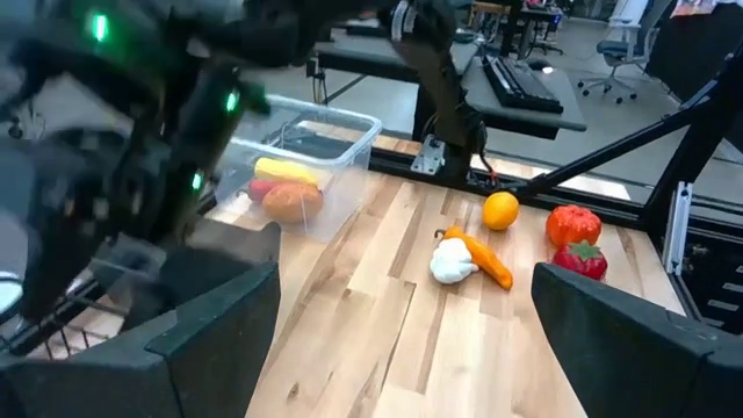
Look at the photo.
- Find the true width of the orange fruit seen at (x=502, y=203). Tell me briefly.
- Probably around 5.6 cm.
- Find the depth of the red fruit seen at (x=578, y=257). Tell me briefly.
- 50.3 cm or so.
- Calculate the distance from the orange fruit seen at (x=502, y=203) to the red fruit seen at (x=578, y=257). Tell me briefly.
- I get 15.2 cm.
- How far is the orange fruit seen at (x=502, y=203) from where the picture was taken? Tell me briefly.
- The orange fruit seen at (x=502, y=203) sits about 61.9 cm away.
